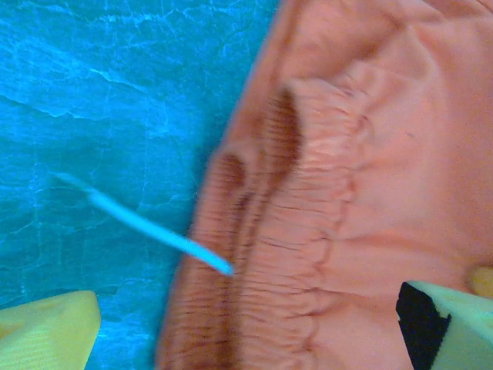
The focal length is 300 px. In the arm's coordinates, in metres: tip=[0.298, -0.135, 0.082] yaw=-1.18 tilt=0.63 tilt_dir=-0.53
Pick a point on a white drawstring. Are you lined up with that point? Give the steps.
White drawstring: pixel (147, 227)
Spot straight below the gripper: (179, 244)
Gap right in the image ≈ -0.015 m
Gap up in the image ≈ 0.011 m
Image right, in the arm's axes = (cos(yaw), sin(yaw)) = (cos(-1.18), sin(-1.18)) = (0.381, -0.925)
Image up, in the arm's axes = (-sin(yaw), cos(yaw)) = (0.925, 0.381)
Move = gap right × image right + gap up × image up = -0.015 × (0.381, -0.925) + 0.011 × (0.925, 0.381) = (0.004, 0.018) m
Target = tip + move = (0.298, -0.135) + (0.004, 0.018) = (0.302, -0.117) m
Distance to move = √(0.004² + 0.018²) = 0.018 m
Lined up (within 0.02 m)? 0.018 < 0.02, so yes
